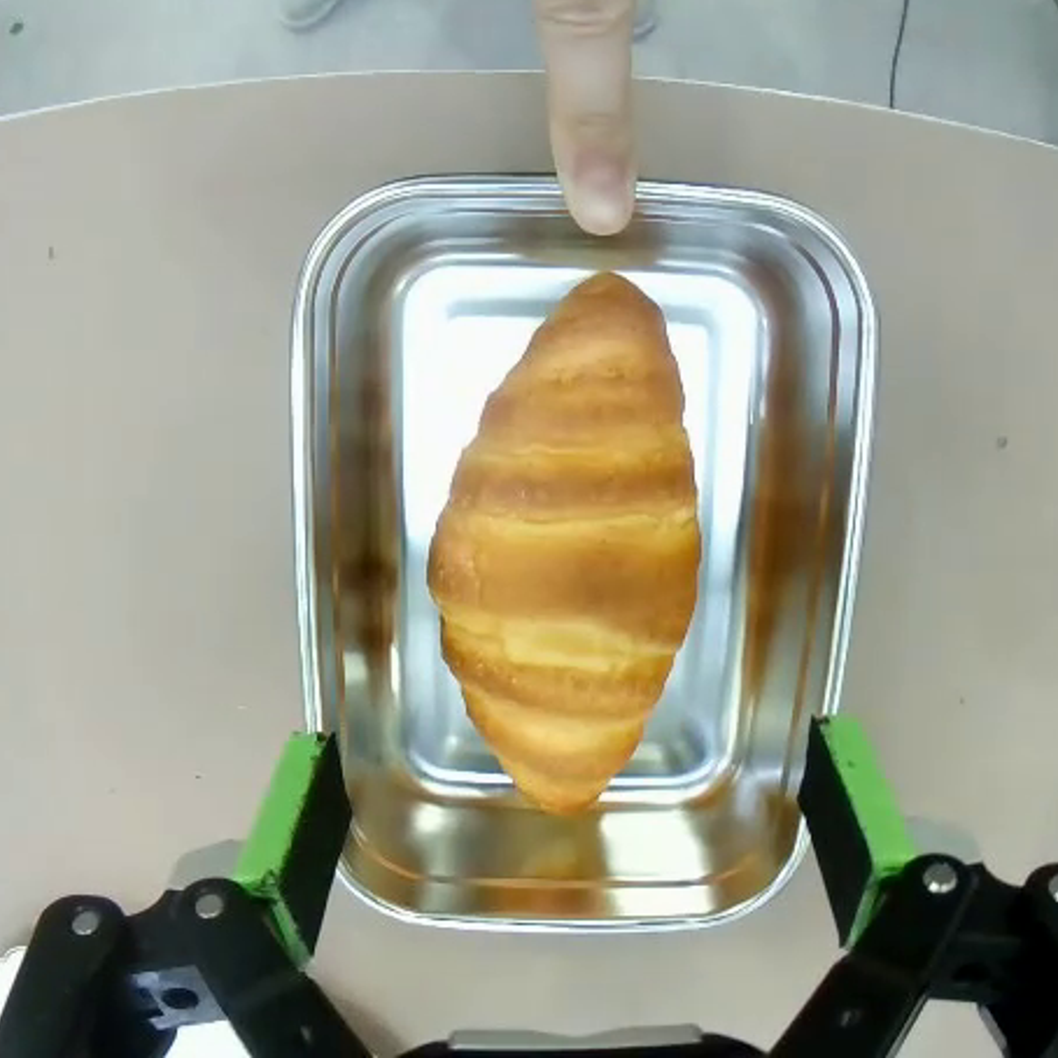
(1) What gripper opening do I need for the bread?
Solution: 6.3 cm
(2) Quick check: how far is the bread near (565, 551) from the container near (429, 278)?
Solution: 8.4 cm
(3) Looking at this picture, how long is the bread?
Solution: 12.4 cm
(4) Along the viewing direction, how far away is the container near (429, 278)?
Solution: 21.9 cm
